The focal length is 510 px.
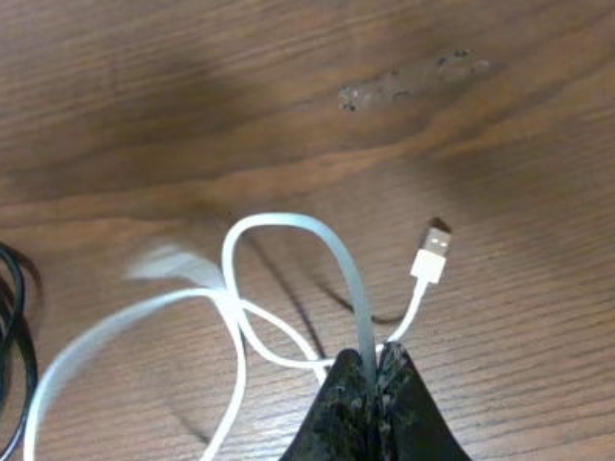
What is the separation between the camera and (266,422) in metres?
0.263

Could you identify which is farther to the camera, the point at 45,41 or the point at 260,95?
the point at 45,41

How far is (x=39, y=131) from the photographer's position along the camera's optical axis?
0.311m

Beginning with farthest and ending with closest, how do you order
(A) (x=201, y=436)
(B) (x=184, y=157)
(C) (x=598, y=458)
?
(B) (x=184, y=157) → (A) (x=201, y=436) → (C) (x=598, y=458)

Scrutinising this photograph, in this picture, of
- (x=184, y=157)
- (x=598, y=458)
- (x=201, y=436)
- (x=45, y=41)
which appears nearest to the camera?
(x=598, y=458)

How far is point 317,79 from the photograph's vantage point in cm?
27.8

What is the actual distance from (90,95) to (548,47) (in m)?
0.261

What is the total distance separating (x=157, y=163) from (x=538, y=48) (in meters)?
0.218

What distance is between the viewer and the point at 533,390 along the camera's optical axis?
0.774ft

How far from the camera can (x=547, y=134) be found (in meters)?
0.247

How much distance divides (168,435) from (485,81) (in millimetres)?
250

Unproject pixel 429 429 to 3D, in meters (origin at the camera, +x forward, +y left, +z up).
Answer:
(0.065, -0.016, -0.026)

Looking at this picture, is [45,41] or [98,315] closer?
[98,315]

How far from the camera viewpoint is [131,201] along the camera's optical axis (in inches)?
11.55

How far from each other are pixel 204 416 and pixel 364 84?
195 millimetres

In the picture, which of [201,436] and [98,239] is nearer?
[201,436]

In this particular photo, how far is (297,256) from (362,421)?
0.658 ft

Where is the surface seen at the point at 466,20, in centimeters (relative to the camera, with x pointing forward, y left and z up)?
(26.3, -8.7, 11.4)

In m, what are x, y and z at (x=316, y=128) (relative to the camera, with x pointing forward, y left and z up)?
(0.275, -0.005, 0.056)

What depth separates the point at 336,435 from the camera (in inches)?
2.56

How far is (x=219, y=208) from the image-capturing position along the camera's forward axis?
0.282 m

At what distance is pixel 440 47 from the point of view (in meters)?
0.265

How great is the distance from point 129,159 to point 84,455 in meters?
0.162
